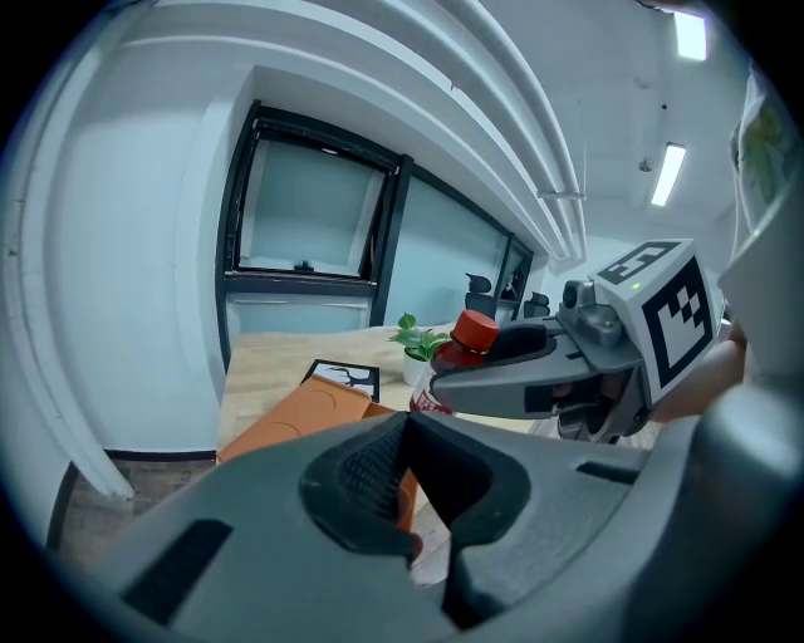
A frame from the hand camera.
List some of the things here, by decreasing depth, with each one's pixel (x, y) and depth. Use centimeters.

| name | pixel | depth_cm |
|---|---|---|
| black office chair | [538, 305] | 240.3 |
| black office chair | [478, 299] | 155.3 |
| black and white card | [366, 378] | 53.0 |
| green potted plant | [420, 345] | 49.5 |
| orange box | [318, 405] | 31.7 |

